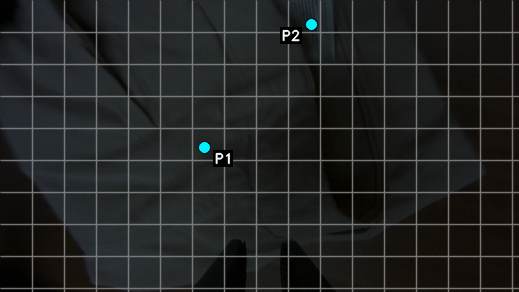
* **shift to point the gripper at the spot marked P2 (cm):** right: 3.0, up: 7.2
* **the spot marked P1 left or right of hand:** left
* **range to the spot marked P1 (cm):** 21.8
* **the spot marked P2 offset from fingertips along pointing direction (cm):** 11.4
